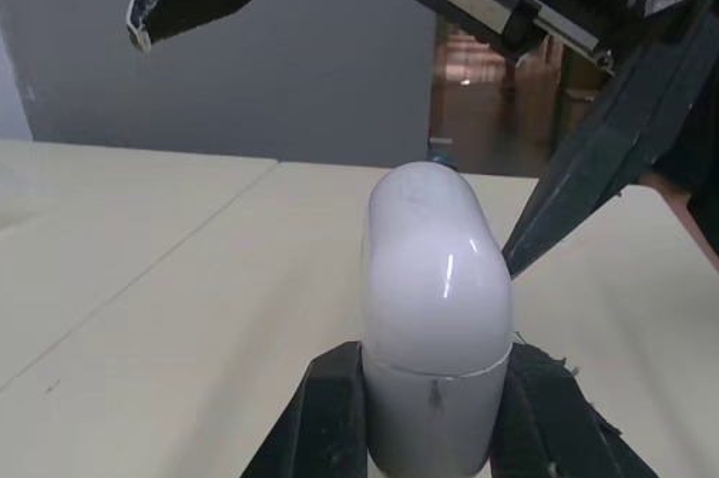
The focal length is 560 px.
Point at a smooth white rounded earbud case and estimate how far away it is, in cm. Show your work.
Position in the image: (436, 293)
Edge pixels: (365, 328), (513, 328)
Apparent size = 513 - 365 = 148 px
True size ≈ 2.0 cm
Distance from the camera = focal length · true size / apparent size = 560 · 2.0 / 148 = 7.6 cm
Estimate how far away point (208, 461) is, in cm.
23.8
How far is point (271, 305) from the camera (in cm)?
35.3
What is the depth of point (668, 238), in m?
0.461
